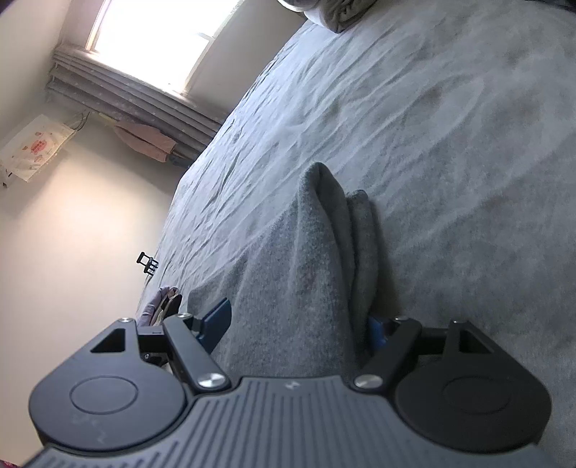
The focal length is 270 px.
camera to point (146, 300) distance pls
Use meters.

1.05

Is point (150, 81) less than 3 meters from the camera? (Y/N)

Y.

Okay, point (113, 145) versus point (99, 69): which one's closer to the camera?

point (99, 69)

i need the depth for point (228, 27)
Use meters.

1.76

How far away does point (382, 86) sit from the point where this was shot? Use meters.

0.23

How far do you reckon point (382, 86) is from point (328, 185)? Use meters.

0.15

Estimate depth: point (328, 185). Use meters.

0.18

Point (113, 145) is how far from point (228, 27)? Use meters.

1.67

